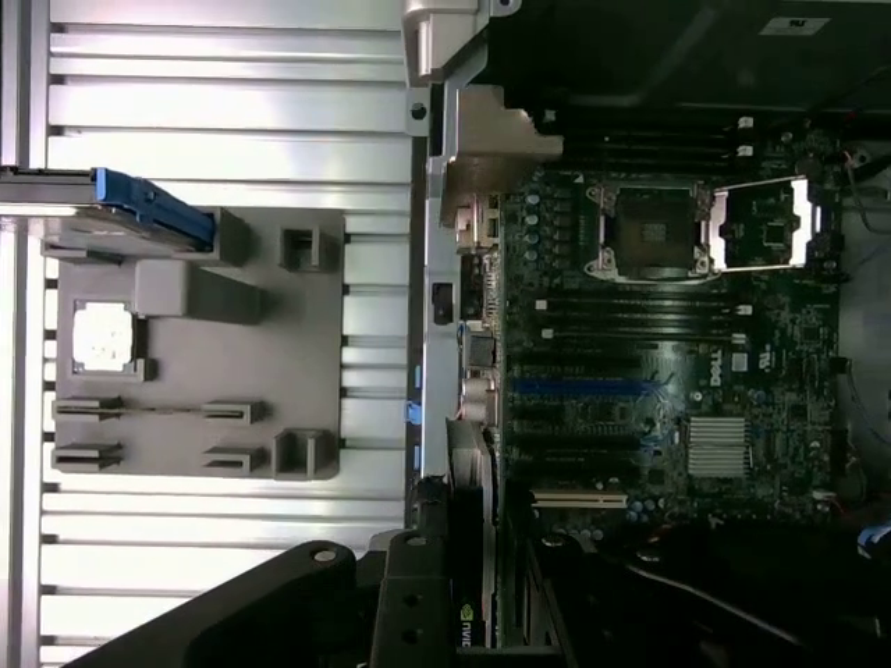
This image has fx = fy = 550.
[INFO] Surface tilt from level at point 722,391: 3 degrees
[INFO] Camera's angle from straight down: 1 degree
